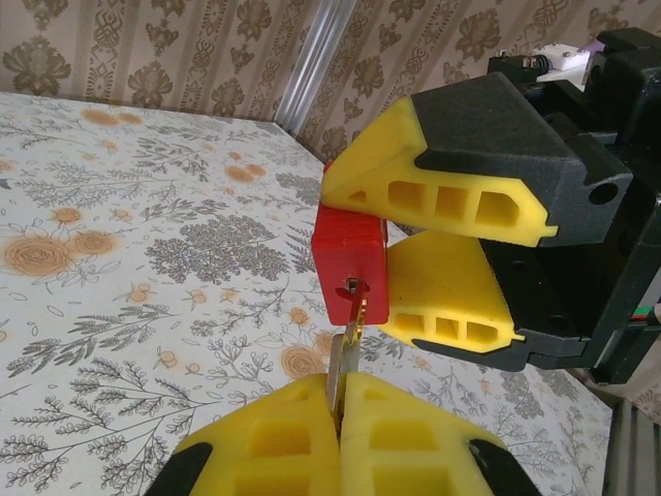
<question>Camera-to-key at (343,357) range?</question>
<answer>roughly 89 mm</answer>
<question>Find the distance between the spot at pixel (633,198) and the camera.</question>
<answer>roughly 98 mm</answer>
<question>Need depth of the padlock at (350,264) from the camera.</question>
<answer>roughly 117 mm</answer>
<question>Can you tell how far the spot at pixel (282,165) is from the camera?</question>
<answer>roughly 635 mm</answer>
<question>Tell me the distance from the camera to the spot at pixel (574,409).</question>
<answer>roughly 466 mm</answer>
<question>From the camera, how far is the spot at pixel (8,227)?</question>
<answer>roughly 308 mm</answer>
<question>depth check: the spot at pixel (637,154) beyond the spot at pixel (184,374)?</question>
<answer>no</answer>
